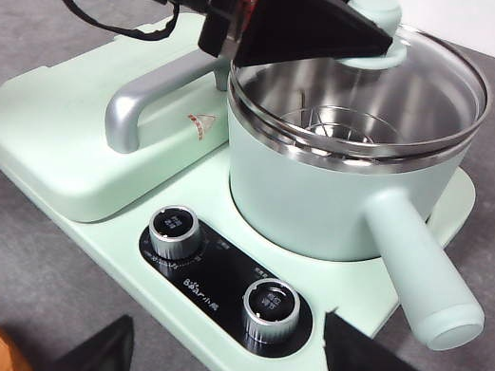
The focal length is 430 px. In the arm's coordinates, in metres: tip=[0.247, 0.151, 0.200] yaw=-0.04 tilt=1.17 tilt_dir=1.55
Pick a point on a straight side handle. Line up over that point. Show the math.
Straight side handle: at (420, 274)
Where the gripper would land: below the image
Offset right in the image ≈ 0.090 m
Offset up in the image ≈ 0.064 m
Image right, in the arm's axes = (cos(yaw), sin(yaw)) = (cos(-0.04), sin(-0.04)) = (0.999, -0.040)
Image up, in the arm's axes = (-sin(yaw), cos(yaw)) = (0.040, 0.999)
Move = offset right × image right + offset up × image up = 0.090 × (0.999, -0.040) + 0.064 × (0.040, 0.999) = (0.092, 0.060) m
Goal = tip + move = (0.247, 0.151) + (0.092, 0.060) = (0.339, 0.211) m
Distance to move = √(0.092² + 0.060²) = 0.110 m
Lined up already (within 0.02 m)? 0.110 ≥ 0.02, so no
